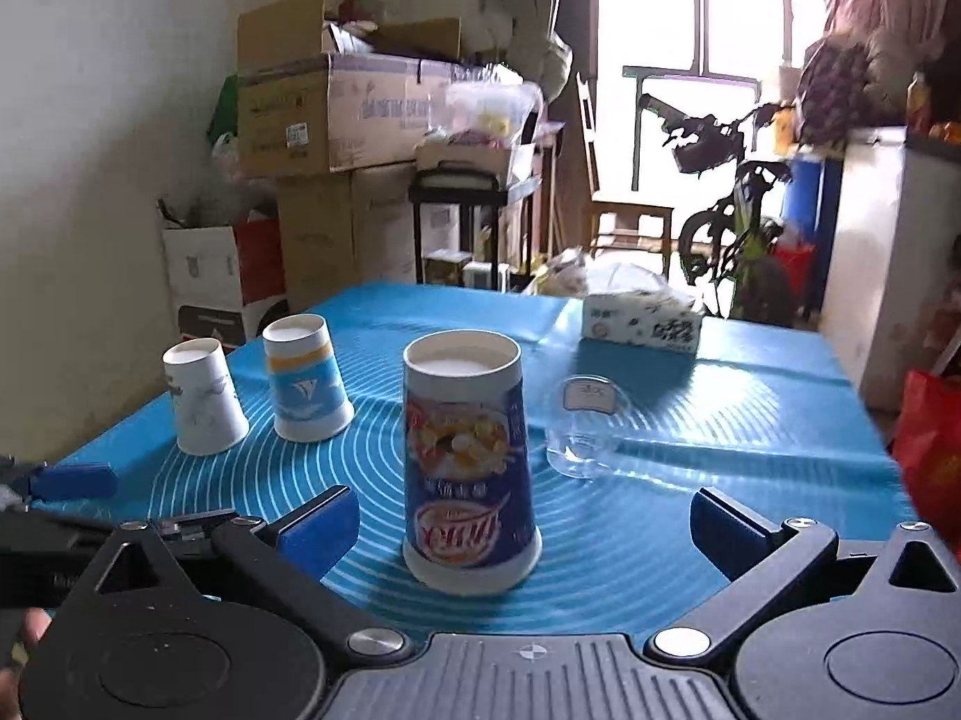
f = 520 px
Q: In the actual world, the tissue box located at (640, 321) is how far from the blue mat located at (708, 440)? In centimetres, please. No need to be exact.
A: I get 18 cm.
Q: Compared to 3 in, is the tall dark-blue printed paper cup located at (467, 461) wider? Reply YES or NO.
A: NO
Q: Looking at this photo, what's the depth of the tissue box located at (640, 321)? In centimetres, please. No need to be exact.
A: The tissue box located at (640, 321) sits about 53 cm away.
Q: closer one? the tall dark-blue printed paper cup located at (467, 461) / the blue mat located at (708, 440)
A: The tall dark-blue printed paper cup is nearer the lens.
